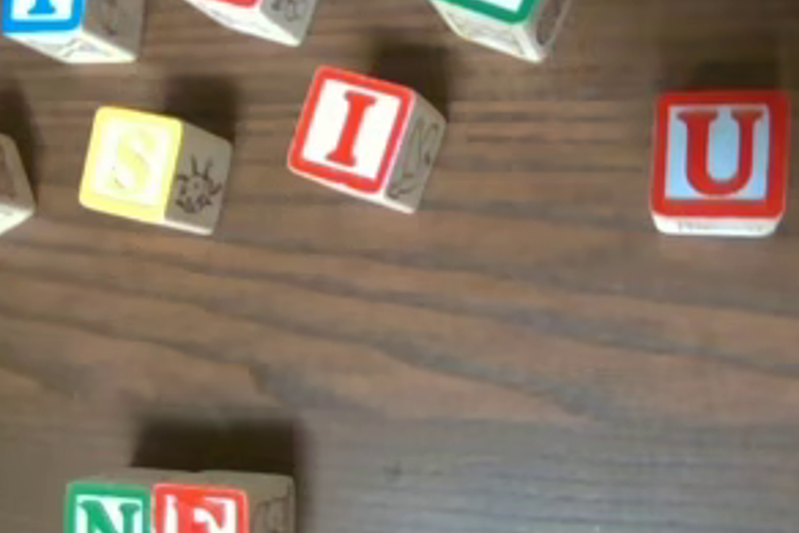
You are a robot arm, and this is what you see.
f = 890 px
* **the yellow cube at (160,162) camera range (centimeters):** 25.4
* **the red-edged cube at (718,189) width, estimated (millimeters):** 29
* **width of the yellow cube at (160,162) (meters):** 0.040
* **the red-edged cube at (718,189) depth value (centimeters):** 20.7
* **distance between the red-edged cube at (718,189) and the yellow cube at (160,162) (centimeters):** 15.2
